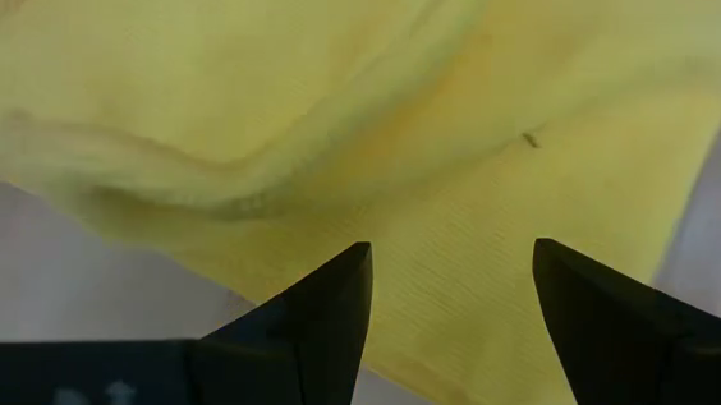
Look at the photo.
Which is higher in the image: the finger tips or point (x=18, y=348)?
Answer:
the finger tips
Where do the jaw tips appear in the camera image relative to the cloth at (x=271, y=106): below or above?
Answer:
below
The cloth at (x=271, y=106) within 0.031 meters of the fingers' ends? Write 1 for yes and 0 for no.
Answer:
0
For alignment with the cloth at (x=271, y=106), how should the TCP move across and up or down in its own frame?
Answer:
0.052 meters left; 0.036 meters up
